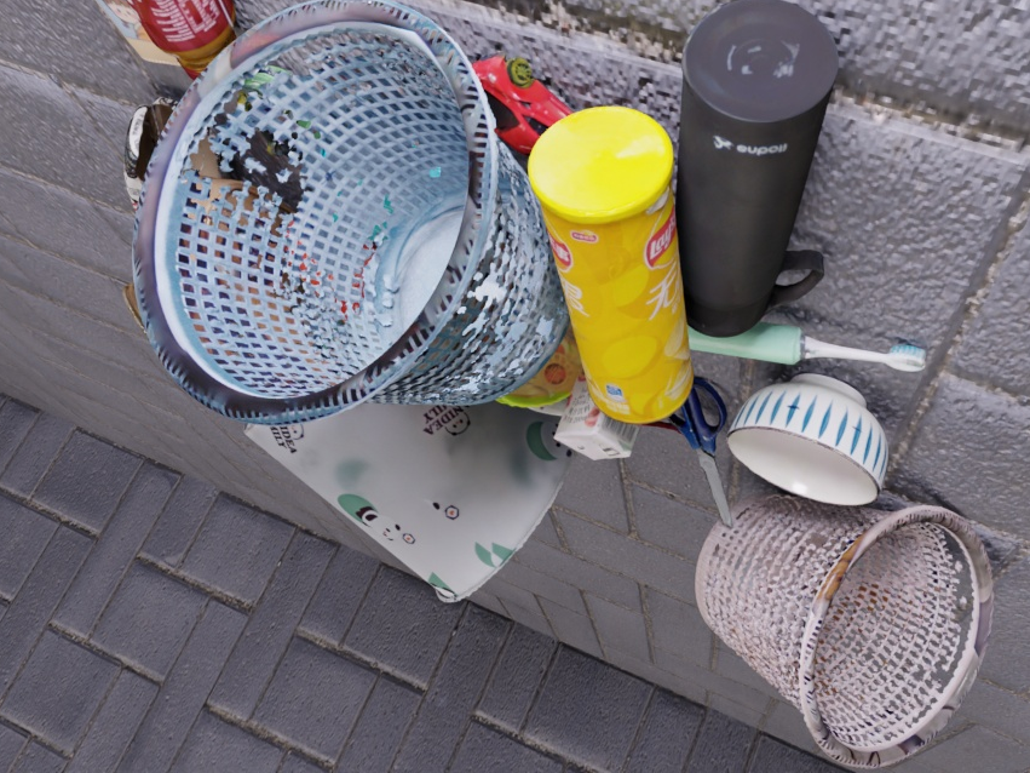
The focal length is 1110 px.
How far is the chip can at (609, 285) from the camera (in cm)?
62.6
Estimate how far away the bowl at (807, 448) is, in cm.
82.6
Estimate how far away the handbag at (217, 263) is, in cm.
92.6
